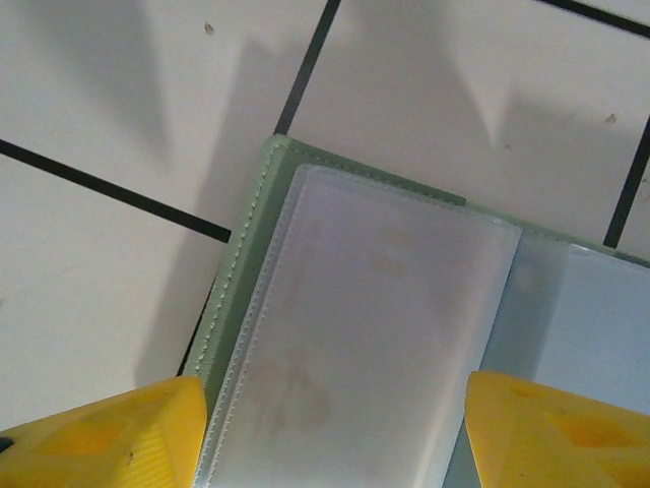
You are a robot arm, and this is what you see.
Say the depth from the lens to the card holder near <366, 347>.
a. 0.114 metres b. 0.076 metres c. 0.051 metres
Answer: a
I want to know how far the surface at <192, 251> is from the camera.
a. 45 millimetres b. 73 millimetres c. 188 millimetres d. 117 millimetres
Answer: d
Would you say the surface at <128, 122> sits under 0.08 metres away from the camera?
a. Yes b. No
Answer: b
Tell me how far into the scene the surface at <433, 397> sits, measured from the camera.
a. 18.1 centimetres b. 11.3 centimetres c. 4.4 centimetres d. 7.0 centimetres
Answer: b
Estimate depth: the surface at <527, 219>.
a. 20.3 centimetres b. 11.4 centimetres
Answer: b
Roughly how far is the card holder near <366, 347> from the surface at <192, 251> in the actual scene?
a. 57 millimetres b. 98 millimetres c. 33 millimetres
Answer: a
